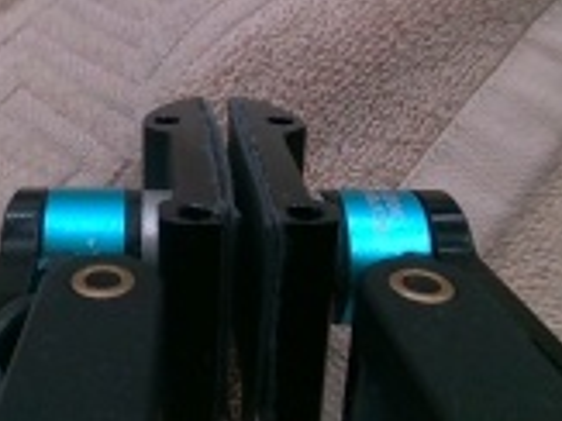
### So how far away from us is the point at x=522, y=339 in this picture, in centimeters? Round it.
The camera is 7 cm from the point at x=522, y=339.

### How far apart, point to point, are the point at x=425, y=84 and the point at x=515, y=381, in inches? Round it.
approx 4 in

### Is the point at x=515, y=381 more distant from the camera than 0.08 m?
No

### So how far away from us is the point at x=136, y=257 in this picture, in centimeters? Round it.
8 cm or so.

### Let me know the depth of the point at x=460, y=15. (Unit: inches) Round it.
Somewhere near 6 in.

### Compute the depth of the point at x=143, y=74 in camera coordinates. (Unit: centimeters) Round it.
14 cm.

